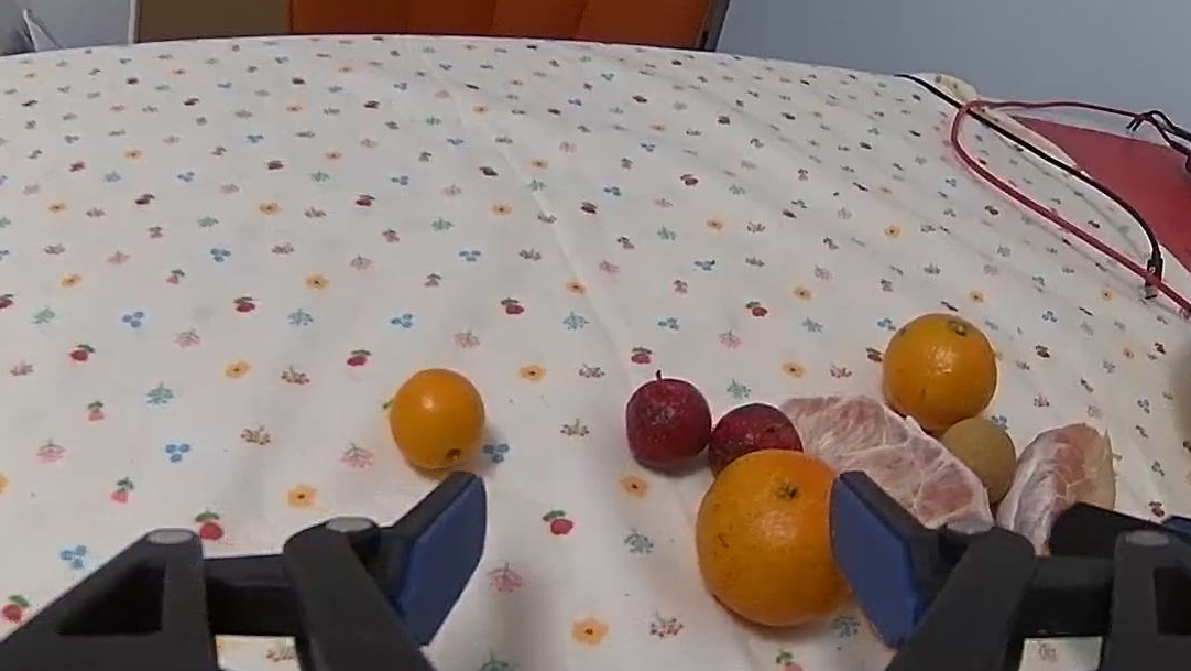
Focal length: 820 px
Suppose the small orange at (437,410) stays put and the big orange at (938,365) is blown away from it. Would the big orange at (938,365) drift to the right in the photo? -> yes
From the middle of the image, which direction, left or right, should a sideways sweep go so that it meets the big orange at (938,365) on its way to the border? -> right
